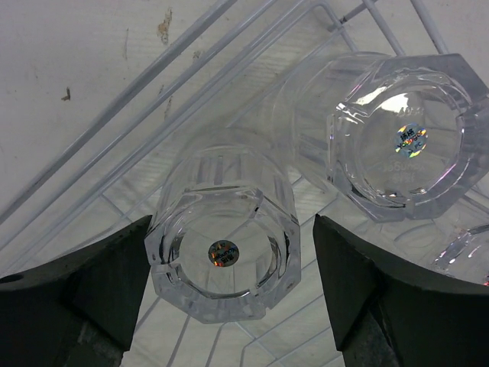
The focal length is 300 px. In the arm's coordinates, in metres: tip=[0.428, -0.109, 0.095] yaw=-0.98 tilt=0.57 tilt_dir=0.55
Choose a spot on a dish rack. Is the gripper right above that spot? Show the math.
Dish rack: pixel (75, 202)
Going straight down, the gripper lands at: (232, 235)
Offset right in the image ≈ -0.123 m
Offset up in the image ≈ -0.013 m (measured parallel to the ground, though from here the point appears above the landing spot)
Image right, in the arm's axes = (cos(yaw), sin(yaw)) = (cos(-0.98), sin(-0.98)) = (0.557, -0.830)
Image up, in the arm's axes = (-sin(yaw), cos(yaw)) = (0.830, 0.557)
Move = offset right × image right + offset up × image up = -0.123 × (0.557, -0.830) + (-0.013) × (0.830, 0.557) = (-0.079, 0.095) m
Goal = tip + move = (0.428, -0.109) + (-0.079, 0.095) = (0.349, -0.014) m
Length of the move = √((-0.079)² + 0.095²) = 0.124 m
Lined up (within 0.02 m)? 0.124 ≥ 0.02, so no
